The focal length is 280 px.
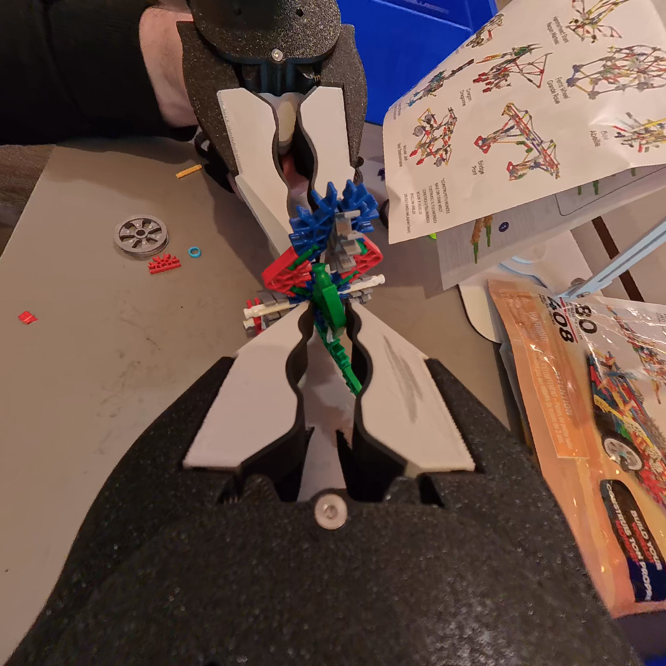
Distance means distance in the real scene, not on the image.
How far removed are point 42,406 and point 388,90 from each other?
16.50 inches

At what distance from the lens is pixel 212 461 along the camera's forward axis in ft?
0.208

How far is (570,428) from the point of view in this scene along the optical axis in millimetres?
210

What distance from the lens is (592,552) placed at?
178 mm

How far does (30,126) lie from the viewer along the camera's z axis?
23.4cm

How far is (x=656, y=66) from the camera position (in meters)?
0.133

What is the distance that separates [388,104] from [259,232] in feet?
0.740

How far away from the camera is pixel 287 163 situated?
190mm

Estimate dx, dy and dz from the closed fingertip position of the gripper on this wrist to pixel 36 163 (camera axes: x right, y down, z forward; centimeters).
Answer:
(-117.8, -65.8, 95.9)

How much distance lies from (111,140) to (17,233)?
122mm

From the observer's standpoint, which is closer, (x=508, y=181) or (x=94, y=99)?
(x=508, y=181)

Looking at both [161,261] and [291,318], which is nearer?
[291,318]

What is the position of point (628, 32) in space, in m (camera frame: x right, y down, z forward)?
(0.149, -0.151, 0.141)

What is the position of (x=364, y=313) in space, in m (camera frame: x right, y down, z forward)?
(0.013, -0.009, 0.121)

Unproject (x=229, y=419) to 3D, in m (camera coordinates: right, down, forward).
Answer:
(-0.027, 0.023, 0.073)

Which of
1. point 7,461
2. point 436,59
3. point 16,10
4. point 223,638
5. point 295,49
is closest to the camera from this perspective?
point 223,638

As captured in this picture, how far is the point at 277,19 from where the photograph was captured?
0.137 m

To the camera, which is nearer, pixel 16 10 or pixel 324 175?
pixel 324 175

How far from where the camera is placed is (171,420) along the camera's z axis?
0.073 metres

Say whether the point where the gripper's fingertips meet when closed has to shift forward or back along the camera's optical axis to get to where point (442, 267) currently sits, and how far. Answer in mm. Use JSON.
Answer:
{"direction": "forward", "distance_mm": 85}

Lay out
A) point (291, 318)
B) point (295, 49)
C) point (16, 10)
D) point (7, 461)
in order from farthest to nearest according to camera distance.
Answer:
point (16, 10), point (7, 461), point (295, 49), point (291, 318)

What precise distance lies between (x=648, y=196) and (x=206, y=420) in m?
0.617

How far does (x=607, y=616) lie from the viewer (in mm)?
43

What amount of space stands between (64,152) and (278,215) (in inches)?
10.06

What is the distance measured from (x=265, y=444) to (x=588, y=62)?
0.233m

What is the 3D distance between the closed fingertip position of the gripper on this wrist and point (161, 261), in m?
0.160

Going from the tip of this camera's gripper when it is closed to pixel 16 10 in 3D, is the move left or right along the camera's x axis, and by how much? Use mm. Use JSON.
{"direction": "left", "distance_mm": 212}
